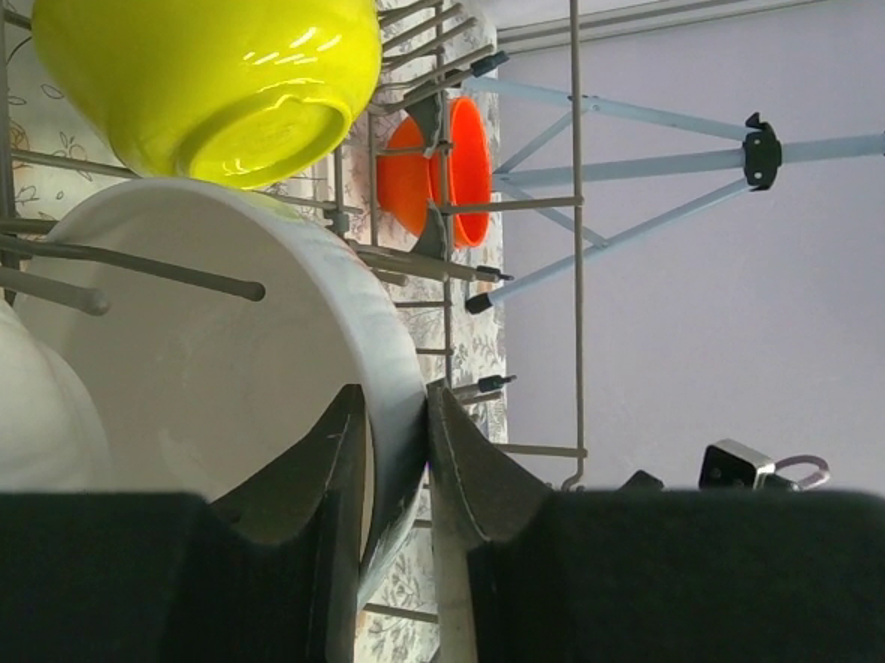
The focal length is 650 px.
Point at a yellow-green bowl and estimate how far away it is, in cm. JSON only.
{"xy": [207, 41], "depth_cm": 16.9}
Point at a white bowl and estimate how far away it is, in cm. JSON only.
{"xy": [215, 371], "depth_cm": 18.9}
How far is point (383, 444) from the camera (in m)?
0.129
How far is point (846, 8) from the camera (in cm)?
75.6
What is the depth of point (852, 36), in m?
0.756
